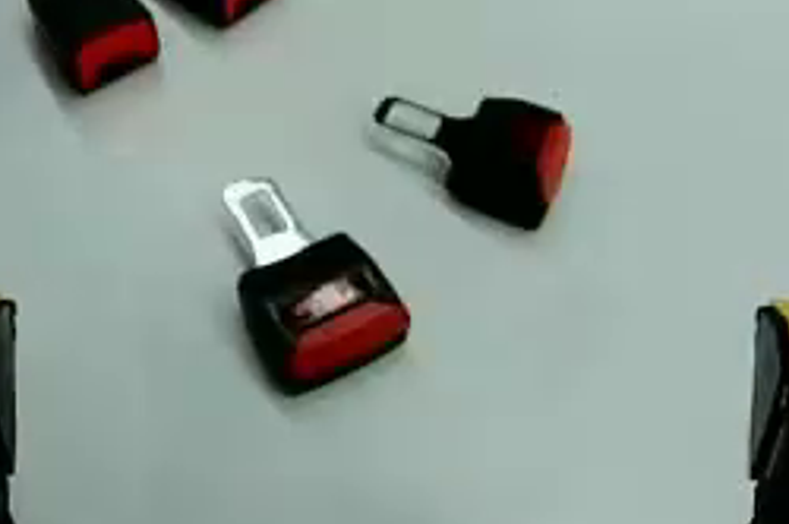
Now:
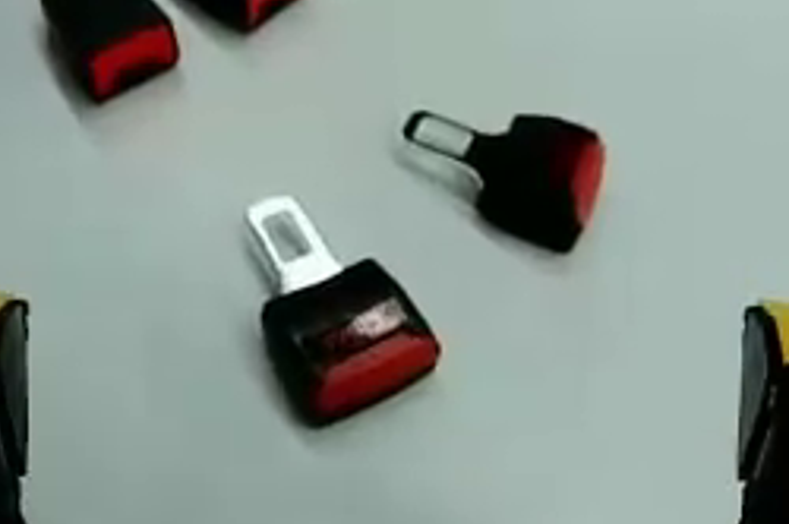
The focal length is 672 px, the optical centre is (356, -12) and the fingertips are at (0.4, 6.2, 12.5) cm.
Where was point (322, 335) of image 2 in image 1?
[295, 303]
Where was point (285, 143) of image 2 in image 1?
[261, 130]
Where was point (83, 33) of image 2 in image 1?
[68, 28]
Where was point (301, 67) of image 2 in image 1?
[276, 59]
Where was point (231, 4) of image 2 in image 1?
[210, 1]
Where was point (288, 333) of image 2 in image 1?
[263, 303]
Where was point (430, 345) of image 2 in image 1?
[400, 314]
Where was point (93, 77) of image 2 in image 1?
[77, 70]
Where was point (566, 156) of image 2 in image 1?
[532, 137]
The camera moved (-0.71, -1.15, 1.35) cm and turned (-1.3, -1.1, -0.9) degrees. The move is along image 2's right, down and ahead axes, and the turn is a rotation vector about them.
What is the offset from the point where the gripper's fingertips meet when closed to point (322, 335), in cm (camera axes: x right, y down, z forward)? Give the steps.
In image 1: (295, 303)
Lens distortion: too large to triangulate
Estimated depth ~ 20.3 cm
Right of the camera ~ -1.1 cm
Down from the camera ~ 11.6 cm
From the fingertips = (right, down, depth) - fingertips = (-1.1, 11.6, 20.3) - (0.4, 6.2, 12.5) = (-1.5, 5.4, 7.8) cm
Is that point where the fingertips would close? no
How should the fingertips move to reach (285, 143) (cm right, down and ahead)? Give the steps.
In image 1: (261, 130)
Lens distortion: small
With the camera's turn undone = (261, 130) rotated by (1.3, 1.1, 0.9) degrees = (272, 112)
Shift in y = 112 - 143 = -31 px
Pixels from centre = 112 - (-12) = 124 px
Depth = (focal length * move down - pixels from centre * move ahead) / shift = (672 * (-1.15) - 124 * 1.35) / (-31) = (-772.8 - 167.4) / (-31) = -940.2 / (-31) = 30.3 cm
Right of the camera = (x - centre x) * depth / focal length = (285 - 356) * 30.3 / 672 = -3.2 cm
Down from the camera = (y - centre y) * depth / focal length = (143 - (-12)) * 30.3 / 672 = 7.0 cm
From the fingertips = (right, down, depth) - fingertips = (-3.2, 7.0, 30.3) - (0.4, 6.2, 12.5) = (-3.6, 0.8, 17.8) cm
Is that point where the fingertips would close? no
